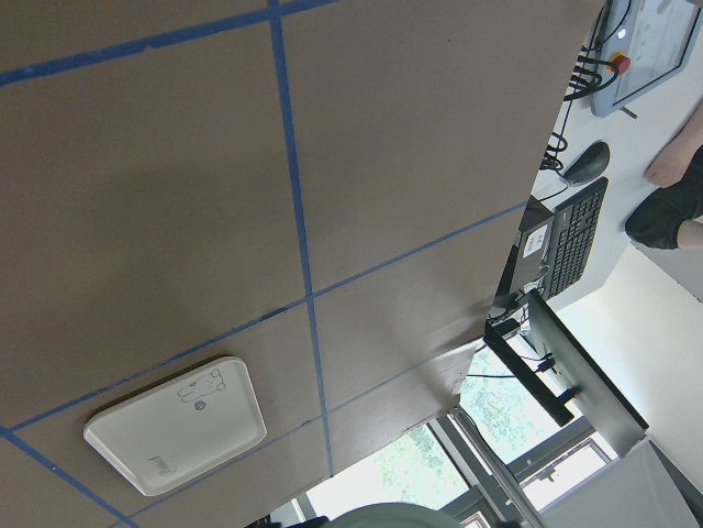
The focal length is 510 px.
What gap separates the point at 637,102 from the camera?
3.244ft

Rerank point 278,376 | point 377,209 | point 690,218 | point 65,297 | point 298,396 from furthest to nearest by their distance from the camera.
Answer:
point 690,218 > point 298,396 > point 278,376 > point 377,209 > point 65,297

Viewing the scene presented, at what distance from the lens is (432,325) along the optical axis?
0.983 metres

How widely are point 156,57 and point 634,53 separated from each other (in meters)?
0.783

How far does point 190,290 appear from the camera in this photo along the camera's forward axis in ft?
1.926

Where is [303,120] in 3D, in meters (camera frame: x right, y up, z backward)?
(-0.047, 0.143, -0.501)

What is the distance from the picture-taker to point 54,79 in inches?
14.43

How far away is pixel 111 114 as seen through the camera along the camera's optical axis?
1.327 feet

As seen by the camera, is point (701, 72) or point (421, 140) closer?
point (421, 140)

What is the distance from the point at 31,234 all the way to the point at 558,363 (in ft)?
3.515

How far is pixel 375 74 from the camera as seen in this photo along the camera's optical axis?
50.5cm

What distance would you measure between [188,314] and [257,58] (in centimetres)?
31.7

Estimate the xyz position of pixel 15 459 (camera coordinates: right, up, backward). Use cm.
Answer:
(-42.4, -24.4, -64.0)

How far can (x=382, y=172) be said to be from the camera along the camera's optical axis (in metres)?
0.610

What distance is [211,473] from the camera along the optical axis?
3.119 ft

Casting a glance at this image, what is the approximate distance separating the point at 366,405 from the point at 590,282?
36.98 inches

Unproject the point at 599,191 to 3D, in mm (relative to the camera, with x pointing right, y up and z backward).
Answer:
(565, 169, -1164)

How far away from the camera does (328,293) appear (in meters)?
0.732

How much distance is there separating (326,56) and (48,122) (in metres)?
0.236

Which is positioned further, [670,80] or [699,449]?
[699,449]

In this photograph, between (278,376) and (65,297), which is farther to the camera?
(278,376)

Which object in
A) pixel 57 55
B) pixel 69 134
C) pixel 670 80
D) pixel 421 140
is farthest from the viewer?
pixel 670 80

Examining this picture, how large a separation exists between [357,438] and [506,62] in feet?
3.006
